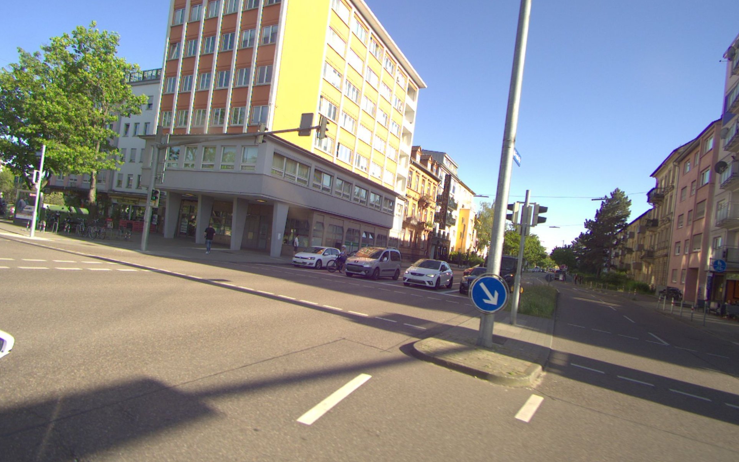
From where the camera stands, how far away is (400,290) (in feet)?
51.3

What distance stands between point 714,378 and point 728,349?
6.77 meters

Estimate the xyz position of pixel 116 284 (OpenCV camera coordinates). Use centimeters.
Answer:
(-563, 114, 844)

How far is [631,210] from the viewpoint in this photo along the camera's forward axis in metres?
62.6

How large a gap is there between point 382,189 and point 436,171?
22.2 metres

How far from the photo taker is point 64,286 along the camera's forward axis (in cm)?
731

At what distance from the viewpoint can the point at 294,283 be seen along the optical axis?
13298 millimetres

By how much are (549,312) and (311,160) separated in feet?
72.5

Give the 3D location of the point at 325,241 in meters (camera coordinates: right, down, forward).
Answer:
(-3.92, 0.86, 34.08)

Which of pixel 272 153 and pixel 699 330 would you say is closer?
pixel 699 330

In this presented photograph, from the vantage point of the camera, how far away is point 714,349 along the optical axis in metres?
11.7

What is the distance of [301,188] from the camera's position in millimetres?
29732

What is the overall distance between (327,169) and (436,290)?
17935 mm

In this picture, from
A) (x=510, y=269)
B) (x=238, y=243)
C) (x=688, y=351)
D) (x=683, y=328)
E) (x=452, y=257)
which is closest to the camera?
(x=688, y=351)

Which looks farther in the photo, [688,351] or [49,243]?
[49,243]

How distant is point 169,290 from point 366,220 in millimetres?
31819

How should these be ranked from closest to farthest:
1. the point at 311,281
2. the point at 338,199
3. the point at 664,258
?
the point at 311,281, the point at 338,199, the point at 664,258

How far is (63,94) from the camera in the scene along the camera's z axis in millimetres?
25192

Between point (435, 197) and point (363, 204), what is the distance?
24.5 m

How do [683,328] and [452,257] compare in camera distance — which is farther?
[452,257]

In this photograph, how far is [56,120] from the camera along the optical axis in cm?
2791

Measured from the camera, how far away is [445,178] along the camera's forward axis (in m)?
60.9

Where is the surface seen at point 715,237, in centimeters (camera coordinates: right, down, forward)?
(2788, 54, 3059)
